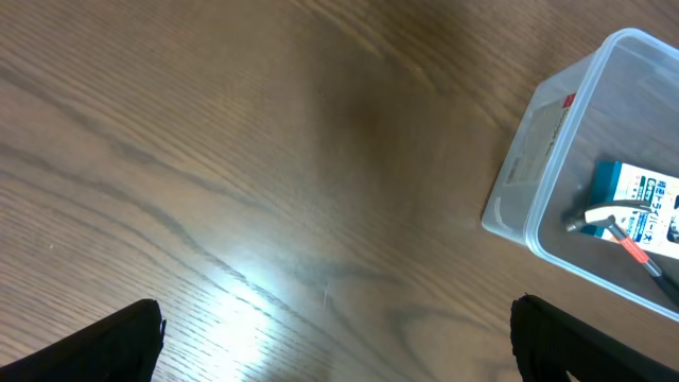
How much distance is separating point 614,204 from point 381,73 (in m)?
0.255

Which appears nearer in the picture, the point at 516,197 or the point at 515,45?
the point at 516,197

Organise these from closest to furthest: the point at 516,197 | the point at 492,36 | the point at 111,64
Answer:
the point at 516,197 < the point at 111,64 < the point at 492,36

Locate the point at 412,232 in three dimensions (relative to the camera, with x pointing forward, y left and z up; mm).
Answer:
(342, -69, -41)

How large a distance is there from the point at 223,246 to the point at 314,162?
0.117 m

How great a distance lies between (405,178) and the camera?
0.341 meters

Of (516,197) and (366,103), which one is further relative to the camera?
(366,103)

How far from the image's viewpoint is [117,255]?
1.040ft

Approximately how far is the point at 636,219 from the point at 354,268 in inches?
10.96

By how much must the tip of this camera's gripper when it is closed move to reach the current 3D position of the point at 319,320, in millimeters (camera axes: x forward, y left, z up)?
(239, 22, -92)

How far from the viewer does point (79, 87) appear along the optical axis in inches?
12.30

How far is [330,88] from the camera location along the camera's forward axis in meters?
0.334

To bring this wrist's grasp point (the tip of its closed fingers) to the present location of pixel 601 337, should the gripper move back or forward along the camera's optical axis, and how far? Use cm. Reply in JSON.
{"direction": "back", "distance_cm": 2.7}

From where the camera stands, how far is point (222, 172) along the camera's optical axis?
325 millimetres

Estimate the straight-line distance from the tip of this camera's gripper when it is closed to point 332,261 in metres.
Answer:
0.242

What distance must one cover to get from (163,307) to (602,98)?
48.8cm

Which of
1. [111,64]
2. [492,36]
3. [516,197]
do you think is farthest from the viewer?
[492,36]

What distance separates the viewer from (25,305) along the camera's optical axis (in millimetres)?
310

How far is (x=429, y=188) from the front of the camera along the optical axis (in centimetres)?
34.3

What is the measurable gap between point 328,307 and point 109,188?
233 millimetres

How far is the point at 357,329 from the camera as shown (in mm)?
338

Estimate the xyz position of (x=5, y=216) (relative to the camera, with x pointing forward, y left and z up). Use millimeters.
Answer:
(308, 304, -23)

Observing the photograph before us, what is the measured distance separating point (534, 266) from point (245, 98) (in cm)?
33.6

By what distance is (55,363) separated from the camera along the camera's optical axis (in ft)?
0.201

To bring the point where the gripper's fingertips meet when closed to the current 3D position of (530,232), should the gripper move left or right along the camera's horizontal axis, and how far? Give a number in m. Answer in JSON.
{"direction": "right", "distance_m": 0.135}

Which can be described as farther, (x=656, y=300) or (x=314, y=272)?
(x=656, y=300)

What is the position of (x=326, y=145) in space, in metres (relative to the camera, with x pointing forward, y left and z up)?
(0.334, 0.016, 0.044)
